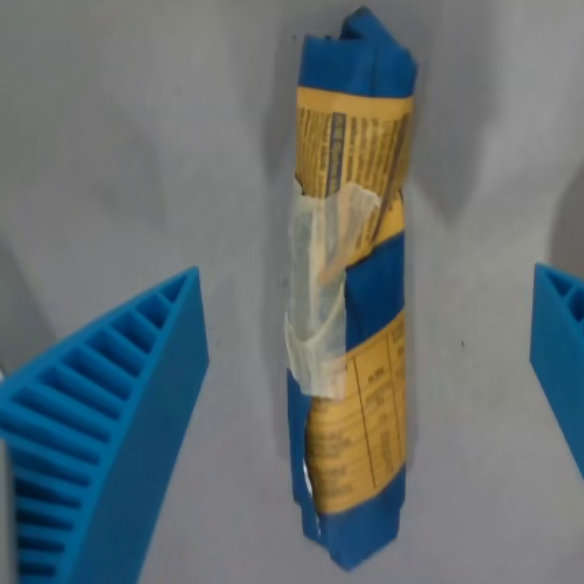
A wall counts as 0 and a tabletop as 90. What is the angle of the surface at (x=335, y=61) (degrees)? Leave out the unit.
35
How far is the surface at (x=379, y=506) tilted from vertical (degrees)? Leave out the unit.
47
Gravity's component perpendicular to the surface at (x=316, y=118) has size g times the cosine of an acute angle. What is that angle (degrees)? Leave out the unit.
58
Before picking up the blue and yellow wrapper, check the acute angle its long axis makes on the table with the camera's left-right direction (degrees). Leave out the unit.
87
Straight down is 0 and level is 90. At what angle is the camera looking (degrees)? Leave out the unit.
23
